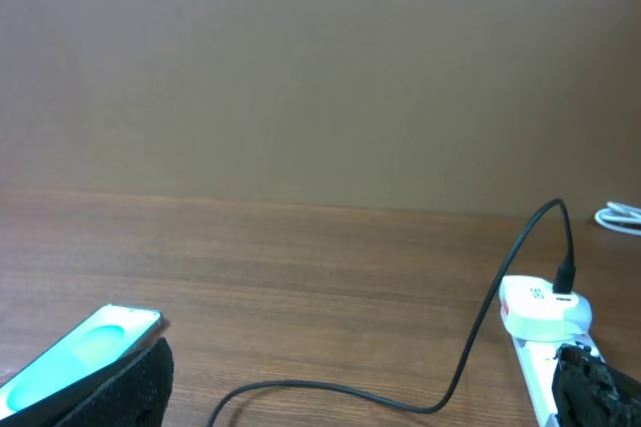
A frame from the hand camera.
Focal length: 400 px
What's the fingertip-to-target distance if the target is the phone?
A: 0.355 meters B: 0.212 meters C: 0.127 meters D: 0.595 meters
A
